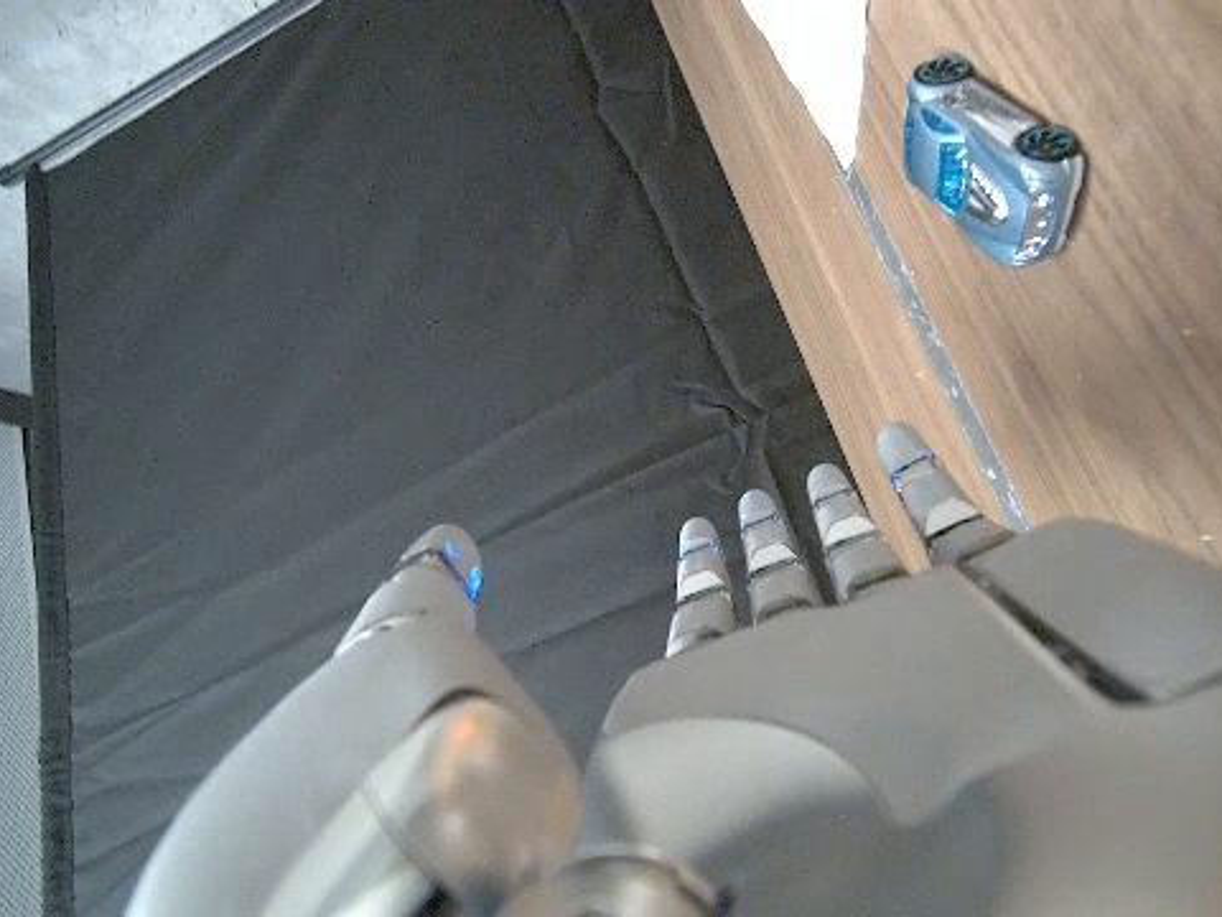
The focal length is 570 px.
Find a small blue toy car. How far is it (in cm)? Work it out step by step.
Pixel: (991, 166)
Opposite edges: (906, 110), (1073, 222)
Span in pixels = √((1073 − 906)² + (222 − 110)²) = 201 px
Real span ≈ 6.4 cm
Distance from the camera = focal length × real span / span in pixels = 570 × 6.4 / 201 = 18.1 cm
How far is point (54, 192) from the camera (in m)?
0.795
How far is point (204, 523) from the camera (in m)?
0.618
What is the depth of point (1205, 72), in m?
0.123
